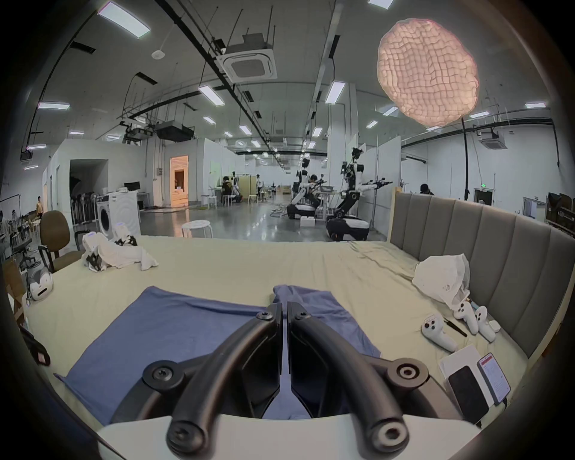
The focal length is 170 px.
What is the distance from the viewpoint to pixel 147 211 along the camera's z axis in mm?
5226

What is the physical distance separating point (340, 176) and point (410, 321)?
225.90 inches

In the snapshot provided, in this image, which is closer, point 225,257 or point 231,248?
point 225,257

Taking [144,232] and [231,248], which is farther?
[144,232]

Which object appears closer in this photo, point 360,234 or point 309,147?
point 360,234

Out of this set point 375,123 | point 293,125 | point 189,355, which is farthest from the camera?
point 293,125

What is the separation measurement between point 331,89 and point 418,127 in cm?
523.3

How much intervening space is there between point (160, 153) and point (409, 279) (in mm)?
8736

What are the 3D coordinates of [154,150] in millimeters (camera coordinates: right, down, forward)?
(-5680, -3408, 5271)

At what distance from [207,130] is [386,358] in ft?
28.03

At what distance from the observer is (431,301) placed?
16.25 inches

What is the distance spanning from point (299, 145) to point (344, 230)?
5.85 metres

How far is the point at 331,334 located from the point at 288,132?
832.6cm

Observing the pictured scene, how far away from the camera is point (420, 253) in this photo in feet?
2.31

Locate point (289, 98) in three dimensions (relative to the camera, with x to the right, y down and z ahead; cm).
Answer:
(5.2, -518.2, 540.6)

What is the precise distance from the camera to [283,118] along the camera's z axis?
6645 millimetres

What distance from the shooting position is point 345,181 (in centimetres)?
274.8

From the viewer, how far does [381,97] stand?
4.73 meters

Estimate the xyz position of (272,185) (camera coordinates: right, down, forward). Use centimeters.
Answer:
(-60.2, -181.8, 673.0)

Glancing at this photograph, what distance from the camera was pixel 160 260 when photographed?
2.184ft

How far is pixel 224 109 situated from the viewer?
18.261 ft

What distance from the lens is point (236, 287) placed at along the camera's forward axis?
53.5 centimetres

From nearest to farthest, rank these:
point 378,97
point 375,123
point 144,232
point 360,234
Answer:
point 360,234 < point 144,232 < point 378,97 < point 375,123
